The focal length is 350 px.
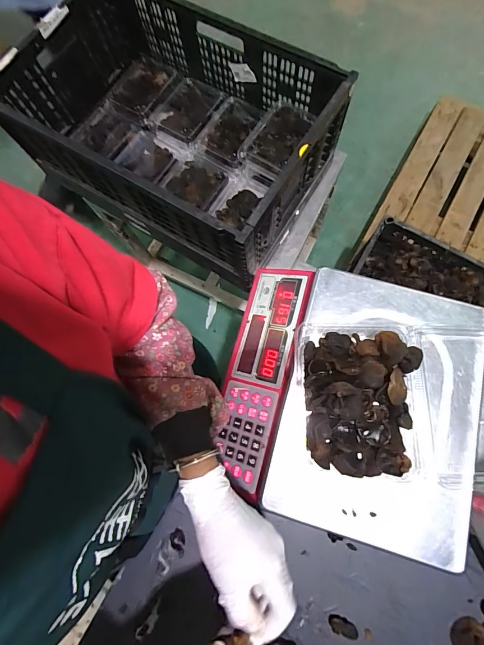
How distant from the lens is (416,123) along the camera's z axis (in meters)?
1.41

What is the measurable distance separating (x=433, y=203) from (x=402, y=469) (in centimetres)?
114.8

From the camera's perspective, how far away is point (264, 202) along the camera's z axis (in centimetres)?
53.3

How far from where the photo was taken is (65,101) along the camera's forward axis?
787mm

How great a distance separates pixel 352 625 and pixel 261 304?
412mm

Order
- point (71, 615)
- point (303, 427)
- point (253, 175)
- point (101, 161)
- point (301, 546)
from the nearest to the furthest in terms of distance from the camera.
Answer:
point (71, 615) → point (303, 427) → point (301, 546) → point (101, 161) → point (253, 175)

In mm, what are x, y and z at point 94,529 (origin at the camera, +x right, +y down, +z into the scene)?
(-112, 156, 288)

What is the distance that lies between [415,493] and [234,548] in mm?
204

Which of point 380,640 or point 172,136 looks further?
point 172,136

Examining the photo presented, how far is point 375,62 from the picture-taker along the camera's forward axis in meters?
1.44

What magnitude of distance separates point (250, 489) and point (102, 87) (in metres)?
0.94

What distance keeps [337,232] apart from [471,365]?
108.5 centimetres

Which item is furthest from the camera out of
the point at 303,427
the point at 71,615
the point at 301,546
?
the point at 301,546

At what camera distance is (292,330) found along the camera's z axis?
0.47 m

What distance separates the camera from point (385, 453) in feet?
1.24

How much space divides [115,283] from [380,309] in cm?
31.1

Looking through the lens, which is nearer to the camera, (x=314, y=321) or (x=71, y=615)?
(x=71, y=615)

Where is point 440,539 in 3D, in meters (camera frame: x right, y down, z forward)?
(0.206, 0.221, 0.379)

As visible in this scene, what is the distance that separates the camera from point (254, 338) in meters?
0.50

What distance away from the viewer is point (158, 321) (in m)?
0.38

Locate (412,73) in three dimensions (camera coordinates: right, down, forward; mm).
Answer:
(755, -1106, 1430)

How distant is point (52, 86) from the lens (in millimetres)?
744

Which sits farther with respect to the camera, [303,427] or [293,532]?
[293,532]
